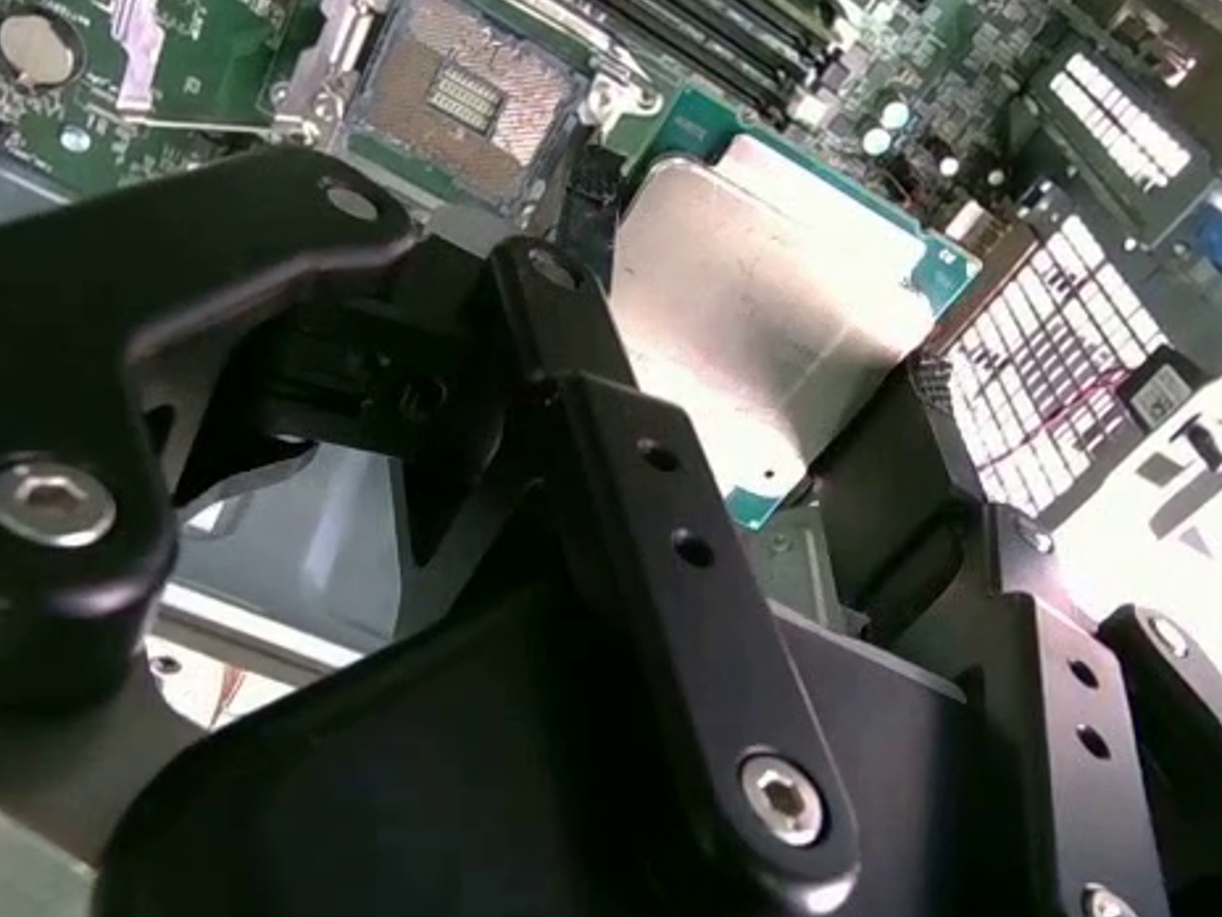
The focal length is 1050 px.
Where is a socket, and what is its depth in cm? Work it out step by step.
Location: (475, 83)
Edge pixels: (427, 181), (506, 23)
Size in pixels = sqrt((506 - 427)^2 + (181 - 23)^2) = 177 px
True size: about 5.4 cm
Depth = focal length * true size / size in pixels = 1050 * 5.4 / 177 = 32.0 cm
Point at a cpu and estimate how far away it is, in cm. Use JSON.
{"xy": [783, 301], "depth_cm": 15.0}
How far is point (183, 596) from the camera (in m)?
0.244
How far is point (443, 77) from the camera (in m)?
0.308
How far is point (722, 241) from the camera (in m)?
0.144
